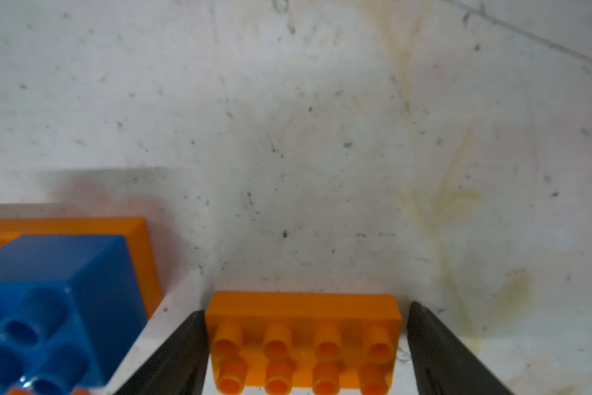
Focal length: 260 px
Query: Distance and direction, both horizontal and vertical, from the gripper's aim to the blue square brick @ (55, 290)? A rough figure will do. Answer in a sentence.
Result: Jog 2 inches to the left and 2 inches up.
Query: Could you estimate how far the long orange brick @ (304, 347) is from the camera? A rough figure will do. Tell me briefly.
Result: Depth: 3 inches.
